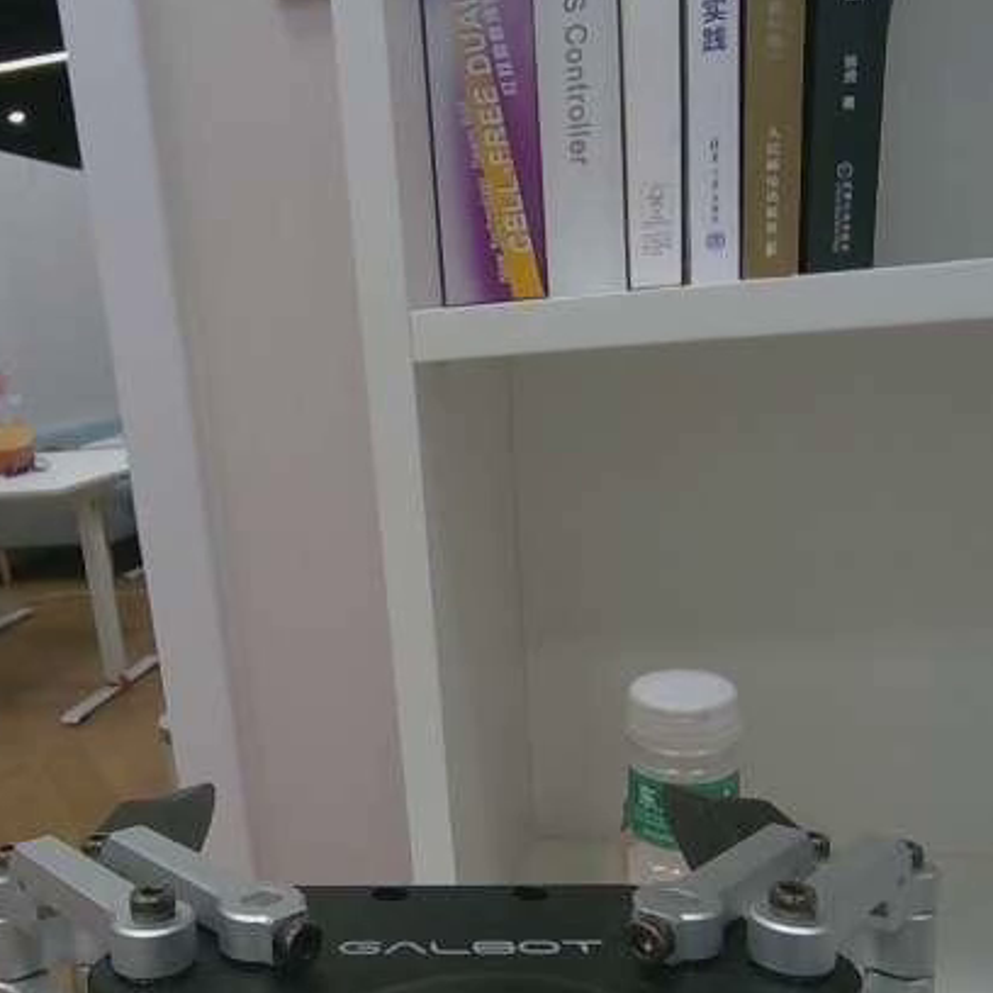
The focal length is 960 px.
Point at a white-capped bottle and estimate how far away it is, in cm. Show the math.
Location: (682, 714)
Opposite edges: (630, 775), (739, 778)
Apparent size = √((739 - 630)² + (778 - 775)²) = 109 px
Real size ≈ 4.0 cm
Depth = focal length × real size / apparent size = 960 × 4.0 / 109 = 35.2 cm
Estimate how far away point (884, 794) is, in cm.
57.7
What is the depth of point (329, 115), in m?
0.558
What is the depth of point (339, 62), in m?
0.319
